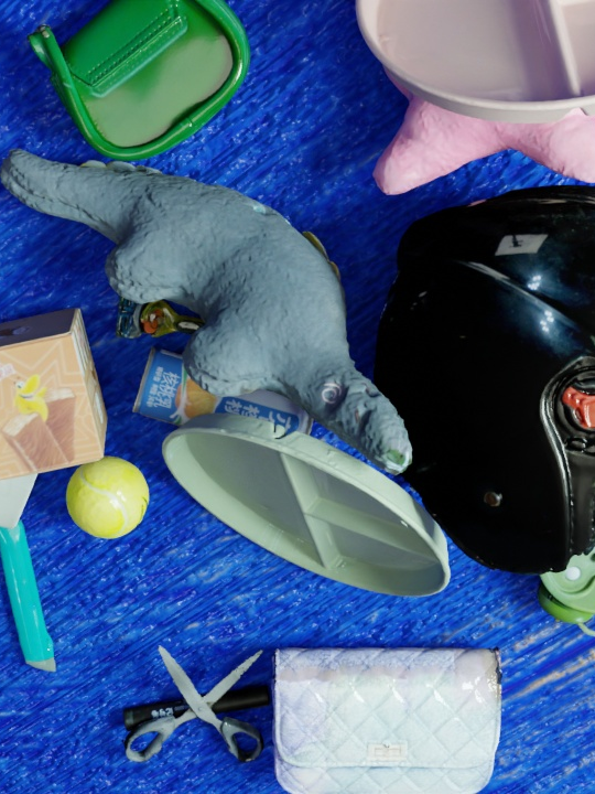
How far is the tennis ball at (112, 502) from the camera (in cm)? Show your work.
Edge pixels: (66, 497), (149, 497)
Physical size across the view ≈ 6.6 cm
Size in the image = 149 - 66 = 83 px
Focal length ≈ 1010 px
Distance = focal length * physical size / size in the image = 1010 * 6.6 / 83 = 80.3 cm
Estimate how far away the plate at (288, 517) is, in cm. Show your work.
Edge pixels: (170, 432), (449, 580)
Physical size across the view ≈ 23.2 cm
Size in the image = sqrt((449 - 170)^2 + (580 - 432)^2) = 316 px
Distance = focal length * physical size / size in the image = 1010 * 23.2 / 316 = 74.2 cm
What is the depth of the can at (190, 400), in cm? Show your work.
Edge pixels: (141, 380), (310, 430)
Physical size across the view ≈ 13.7 cm
Size in the image = sqrt((310 - 141)^2 + (430 - 380)^2) = 176 px
Distance = focal length * physical size / size in the image = 1010 * 13.7 / 176 = 78.6 cm
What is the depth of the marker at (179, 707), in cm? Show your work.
Edge pixels: (123, 720), (270, 693)
Physical size across the view ≈ 13.3 cm
Size in the image = sqrt((270 - 123)^2 + (720 - 693)^2) = 149 px
Distance = focal length * physical size / size in the image = 1010 * 13.3 / 149 = 90.2 cm
